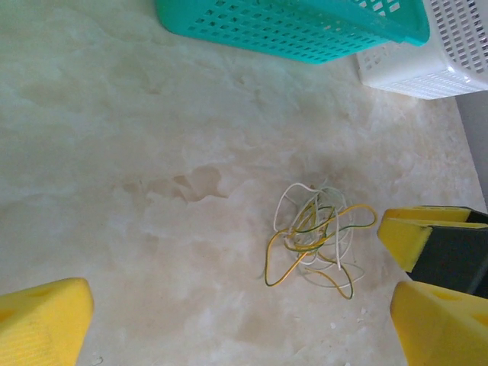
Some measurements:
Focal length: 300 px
To remove the part of the white basket at [450, 66] from the shot by discarding one half, right or left, which half goes? Answer: right
The white basket at [450, 66] gets reached by a sideways scan starting at the image centre if the scan goes which way, left or right? Answer: right
